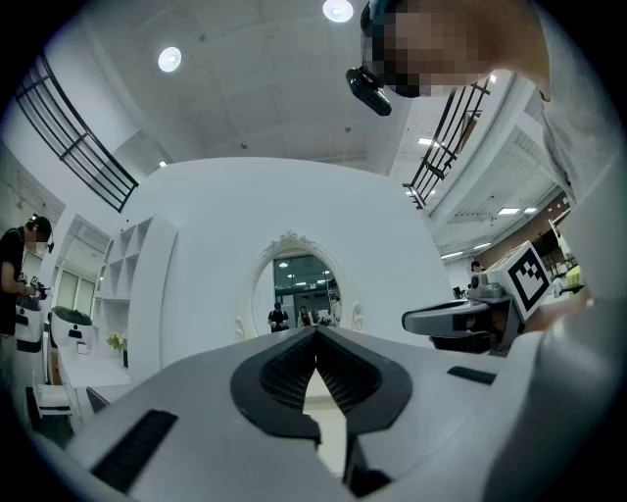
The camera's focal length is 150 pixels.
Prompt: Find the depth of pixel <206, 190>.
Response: 1164 mm

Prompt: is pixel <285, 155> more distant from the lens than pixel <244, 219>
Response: yes

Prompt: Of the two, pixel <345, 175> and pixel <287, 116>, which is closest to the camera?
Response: pixel <345, 175>

